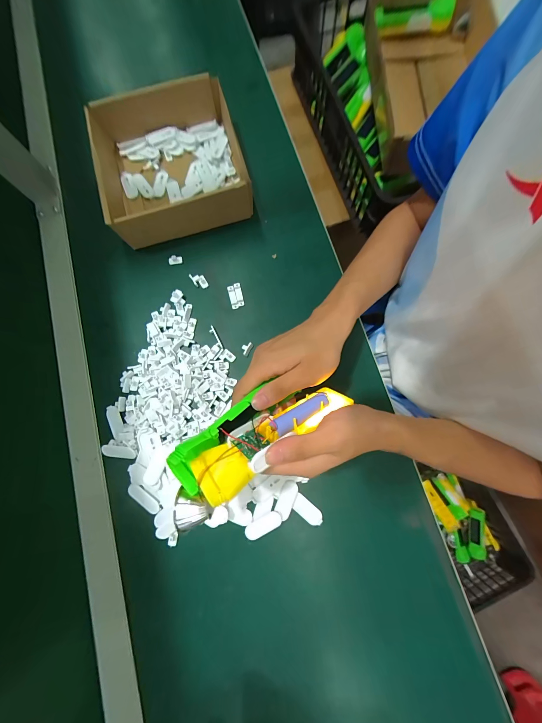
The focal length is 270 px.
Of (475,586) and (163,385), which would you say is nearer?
(163,385)

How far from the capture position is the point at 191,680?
1.012 feet

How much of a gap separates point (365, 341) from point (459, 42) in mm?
841

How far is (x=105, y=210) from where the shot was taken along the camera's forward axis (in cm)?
35.6

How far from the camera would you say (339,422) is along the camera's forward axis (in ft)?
0.735

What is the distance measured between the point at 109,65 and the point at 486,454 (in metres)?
1.233

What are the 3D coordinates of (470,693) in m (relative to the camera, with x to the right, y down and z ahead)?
(0.233, 0.387, 0.313)

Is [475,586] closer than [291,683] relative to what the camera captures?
No

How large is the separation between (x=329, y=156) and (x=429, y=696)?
1.035m

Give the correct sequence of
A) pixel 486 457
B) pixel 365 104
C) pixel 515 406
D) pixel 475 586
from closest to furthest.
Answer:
pixel 515 406 < pixel 486 457 < pixel 365 104 < pixel 475 586

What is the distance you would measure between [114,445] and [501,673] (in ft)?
4.822

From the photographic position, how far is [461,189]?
0.247 metres

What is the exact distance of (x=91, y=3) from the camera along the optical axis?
0.593 metres

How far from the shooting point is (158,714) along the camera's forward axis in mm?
296

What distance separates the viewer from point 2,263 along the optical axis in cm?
45.5

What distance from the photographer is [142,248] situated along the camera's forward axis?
0.420 metres

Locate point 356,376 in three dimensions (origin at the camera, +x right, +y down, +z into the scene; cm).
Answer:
(11.9, 2.0, 37.6)

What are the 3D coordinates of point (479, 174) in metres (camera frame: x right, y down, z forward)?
(0.178, -0.160, 0.229)

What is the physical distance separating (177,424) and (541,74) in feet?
1.453

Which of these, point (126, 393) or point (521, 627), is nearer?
point (126, 393)

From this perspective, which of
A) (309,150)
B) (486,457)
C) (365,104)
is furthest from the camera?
(309,150)

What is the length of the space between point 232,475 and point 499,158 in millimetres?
333

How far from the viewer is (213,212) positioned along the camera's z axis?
0.393 meters
